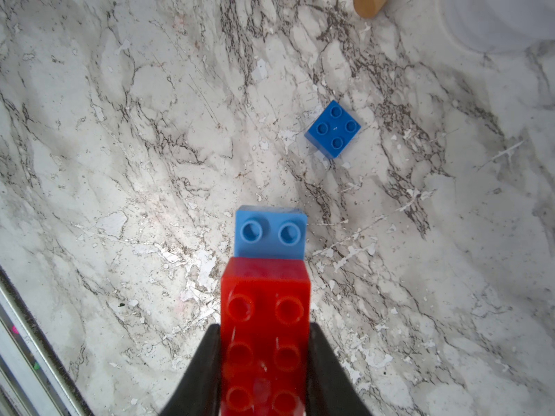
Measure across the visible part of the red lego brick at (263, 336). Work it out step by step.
Actual span ≈ 3.0 cm
Opposite edges: (221, 336), (308, 337)
Span in pixels = √((308 - 221)² + (337 - 336)²) = 87 px
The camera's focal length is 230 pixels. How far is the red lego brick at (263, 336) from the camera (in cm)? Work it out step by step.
Distance = focal length · actual span / span in pixels = 230 · 3.0 / 87 = 7.9 cm
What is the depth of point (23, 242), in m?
0.226
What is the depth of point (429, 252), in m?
0.219
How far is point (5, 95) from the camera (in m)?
0.211
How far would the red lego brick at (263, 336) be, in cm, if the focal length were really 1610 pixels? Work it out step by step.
Distance = focal length · actual span / span in pixels = 1610 · 3.0 / 87 = 55.5 cm
